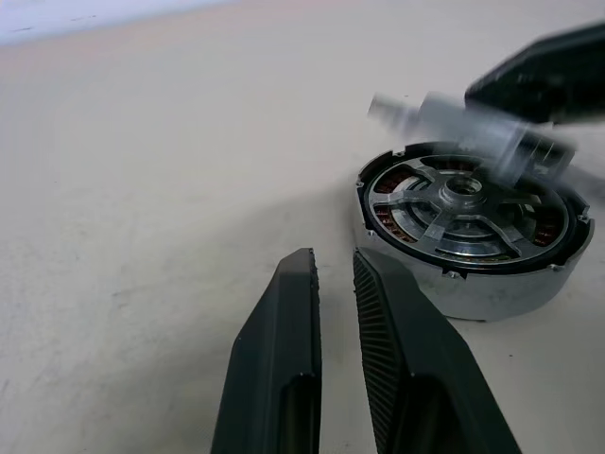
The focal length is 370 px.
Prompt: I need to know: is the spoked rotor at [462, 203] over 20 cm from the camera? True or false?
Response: false

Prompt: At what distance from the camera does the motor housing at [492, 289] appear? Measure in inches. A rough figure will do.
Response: 5 in

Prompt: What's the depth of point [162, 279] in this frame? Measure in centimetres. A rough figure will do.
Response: 16 cm

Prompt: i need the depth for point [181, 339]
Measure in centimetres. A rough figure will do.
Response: 14 cm

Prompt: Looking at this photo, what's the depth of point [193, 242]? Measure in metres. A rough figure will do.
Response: 0.18 m

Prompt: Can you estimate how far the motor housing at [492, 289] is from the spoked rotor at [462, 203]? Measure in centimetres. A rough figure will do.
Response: 4 cm

